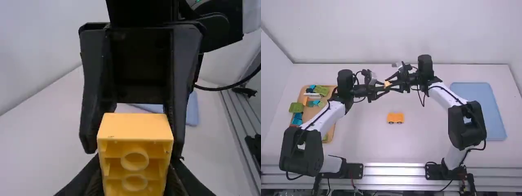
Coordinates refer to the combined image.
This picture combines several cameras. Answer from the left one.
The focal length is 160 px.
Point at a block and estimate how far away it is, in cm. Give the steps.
Pixel: (135, 128)
Edges: (98, 154), (171, 154)
Size in the image = 171 - 98 = 73 px
Actual size ~ 3.2 cm
Distance from the camera = focal length * actual size / size in the image = 160 * 3.2 / 73 = 7.0 cm
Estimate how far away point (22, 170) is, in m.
0.319
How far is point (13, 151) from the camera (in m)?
0.348
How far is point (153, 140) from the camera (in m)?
0.066
